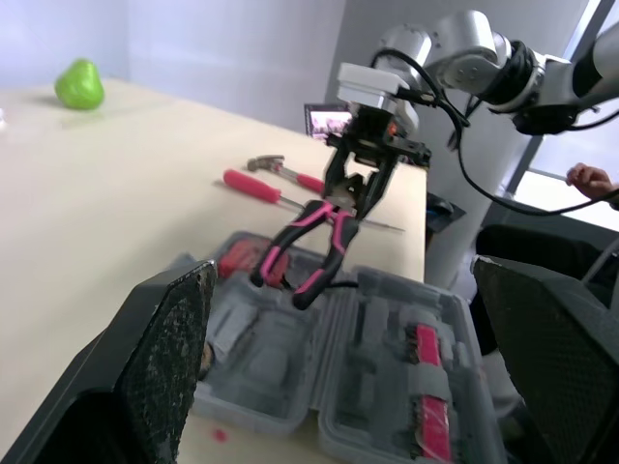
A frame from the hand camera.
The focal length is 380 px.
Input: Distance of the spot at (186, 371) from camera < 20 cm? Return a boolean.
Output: True
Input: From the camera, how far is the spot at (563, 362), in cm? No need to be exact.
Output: 7 cm.
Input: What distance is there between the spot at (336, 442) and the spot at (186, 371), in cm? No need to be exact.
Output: 17 cm.
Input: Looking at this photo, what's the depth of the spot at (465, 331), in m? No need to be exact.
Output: 0.32 m.
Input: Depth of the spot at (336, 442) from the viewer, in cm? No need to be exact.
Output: 22 cm.
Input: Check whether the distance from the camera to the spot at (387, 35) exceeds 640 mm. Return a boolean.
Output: False
